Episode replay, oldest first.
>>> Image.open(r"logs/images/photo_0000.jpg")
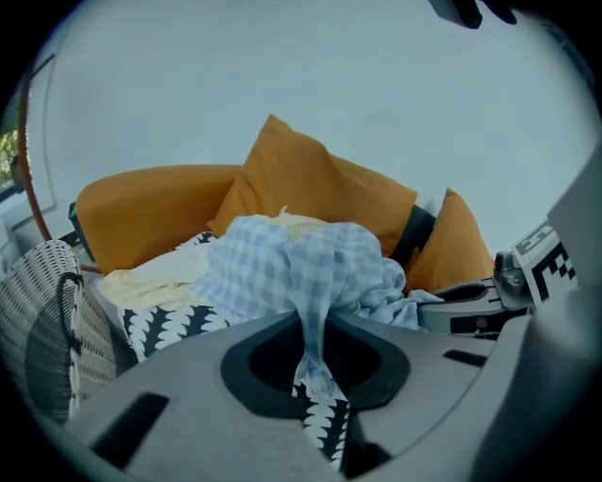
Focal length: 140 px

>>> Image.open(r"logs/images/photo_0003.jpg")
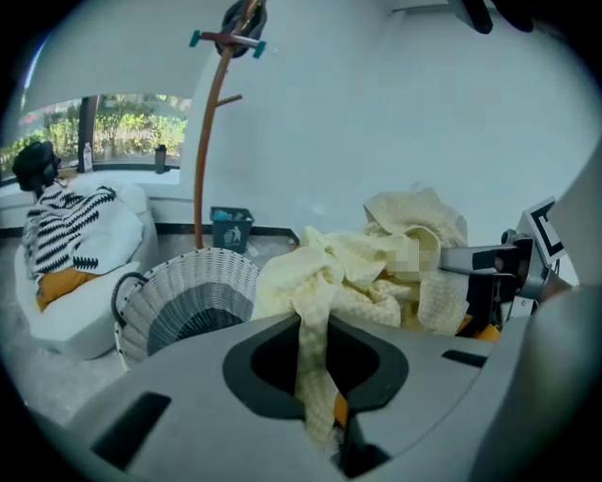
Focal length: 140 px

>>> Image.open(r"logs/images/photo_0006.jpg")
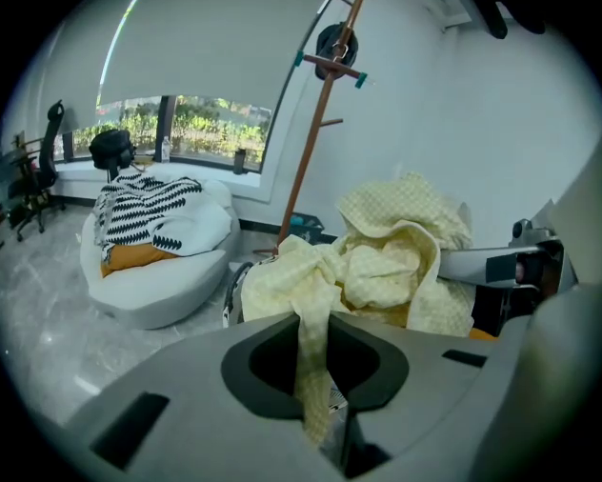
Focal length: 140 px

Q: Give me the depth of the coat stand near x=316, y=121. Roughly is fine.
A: Approx. 41 centimetres.
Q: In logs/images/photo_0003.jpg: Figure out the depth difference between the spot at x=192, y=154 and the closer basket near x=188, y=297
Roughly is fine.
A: Approx. 26 centimetres.
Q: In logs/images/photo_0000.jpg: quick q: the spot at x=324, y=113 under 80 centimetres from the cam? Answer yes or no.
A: Yes.
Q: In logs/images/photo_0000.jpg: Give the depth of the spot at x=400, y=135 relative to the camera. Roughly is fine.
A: Approx. 39 centimetres.
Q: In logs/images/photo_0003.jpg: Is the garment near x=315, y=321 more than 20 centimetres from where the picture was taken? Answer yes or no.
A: No.
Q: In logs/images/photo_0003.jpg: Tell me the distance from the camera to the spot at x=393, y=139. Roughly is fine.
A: Approx. 69 centimetres.
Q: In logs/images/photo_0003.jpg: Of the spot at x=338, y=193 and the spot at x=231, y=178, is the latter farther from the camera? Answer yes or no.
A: No.
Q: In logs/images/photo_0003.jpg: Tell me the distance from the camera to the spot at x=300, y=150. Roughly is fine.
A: Approx. 95 centimetres.
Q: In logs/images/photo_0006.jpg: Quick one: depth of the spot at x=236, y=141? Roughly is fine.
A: Approx. 98 centimetres.
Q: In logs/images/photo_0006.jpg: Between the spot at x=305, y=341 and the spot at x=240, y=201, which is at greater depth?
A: The spot at x=240, y=201.
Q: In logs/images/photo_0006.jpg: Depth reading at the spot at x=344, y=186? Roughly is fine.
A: Approx. 104 centimetres.
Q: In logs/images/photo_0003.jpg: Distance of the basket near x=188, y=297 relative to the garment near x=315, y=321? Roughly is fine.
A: Approx. 51 centimetres.
